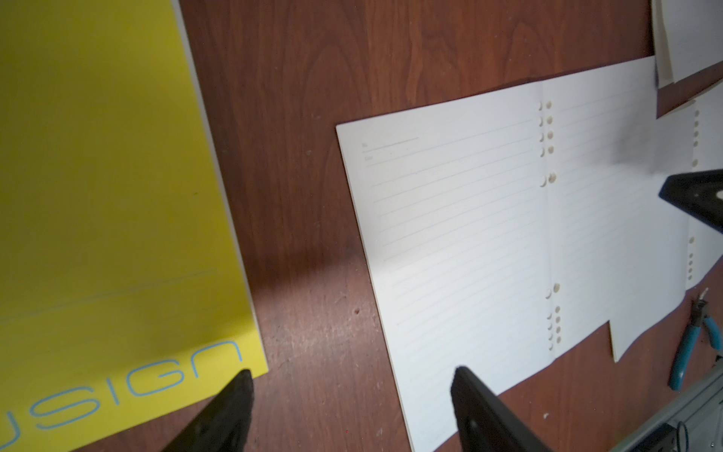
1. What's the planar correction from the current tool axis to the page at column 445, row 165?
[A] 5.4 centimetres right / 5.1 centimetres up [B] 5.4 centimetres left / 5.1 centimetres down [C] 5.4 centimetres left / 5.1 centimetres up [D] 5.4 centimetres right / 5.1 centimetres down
A
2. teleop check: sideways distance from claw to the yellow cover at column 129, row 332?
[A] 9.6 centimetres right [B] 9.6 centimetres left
B
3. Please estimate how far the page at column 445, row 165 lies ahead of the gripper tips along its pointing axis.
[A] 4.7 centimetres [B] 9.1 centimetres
B
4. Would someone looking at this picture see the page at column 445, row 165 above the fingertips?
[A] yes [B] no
A
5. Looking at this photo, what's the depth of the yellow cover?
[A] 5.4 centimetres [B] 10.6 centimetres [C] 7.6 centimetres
B
